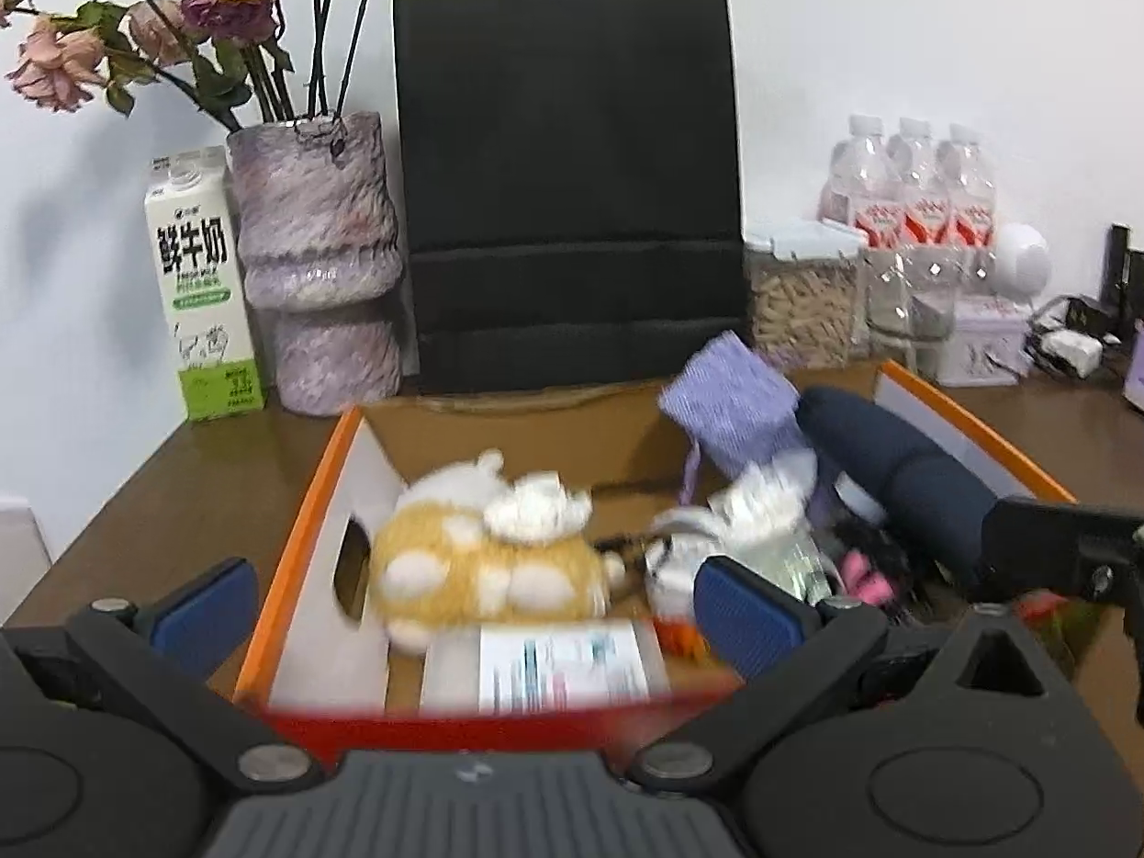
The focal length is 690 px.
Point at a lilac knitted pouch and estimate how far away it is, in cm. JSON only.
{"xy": [735, 406], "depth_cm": 33.1}
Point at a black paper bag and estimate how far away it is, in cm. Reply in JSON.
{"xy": [566, 120], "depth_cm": 47.3}
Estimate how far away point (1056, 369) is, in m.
0.494
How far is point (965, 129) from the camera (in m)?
0.512
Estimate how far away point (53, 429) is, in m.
0.722
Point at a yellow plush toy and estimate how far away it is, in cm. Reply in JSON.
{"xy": [470, 547], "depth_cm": 27.8}
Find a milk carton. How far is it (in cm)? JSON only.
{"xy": [189, 224], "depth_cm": 52.5}
